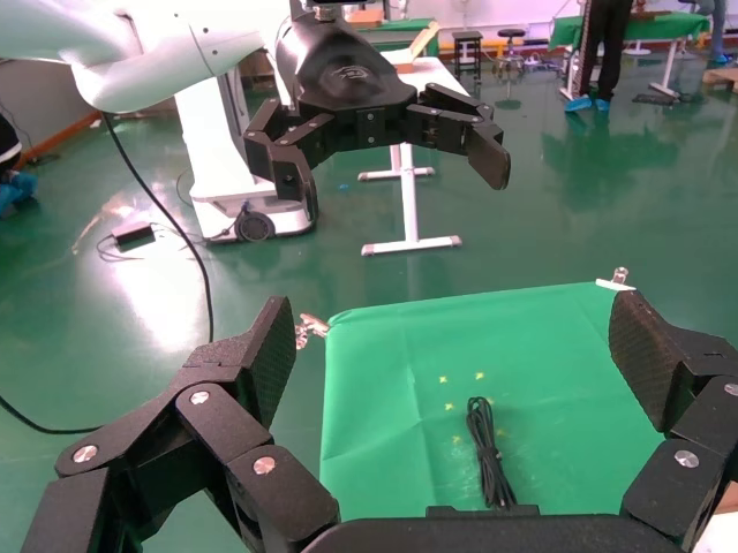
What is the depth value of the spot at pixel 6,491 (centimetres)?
95.5
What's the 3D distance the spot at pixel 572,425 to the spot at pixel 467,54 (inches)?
135.3
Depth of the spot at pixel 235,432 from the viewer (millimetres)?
93
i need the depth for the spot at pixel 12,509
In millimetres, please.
922
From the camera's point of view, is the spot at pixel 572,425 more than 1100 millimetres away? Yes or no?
no
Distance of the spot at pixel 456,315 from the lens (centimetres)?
93.4
